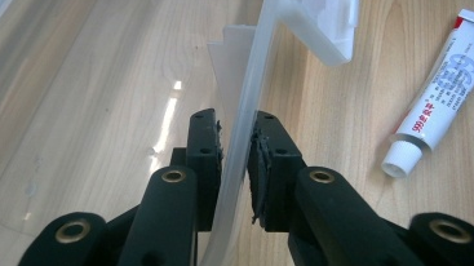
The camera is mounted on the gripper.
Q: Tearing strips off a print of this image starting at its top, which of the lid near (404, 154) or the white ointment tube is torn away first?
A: the white ointment tube
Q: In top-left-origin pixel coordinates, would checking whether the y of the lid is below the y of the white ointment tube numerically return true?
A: no
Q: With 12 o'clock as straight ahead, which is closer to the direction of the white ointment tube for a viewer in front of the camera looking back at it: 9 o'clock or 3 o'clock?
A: 9 o'clock
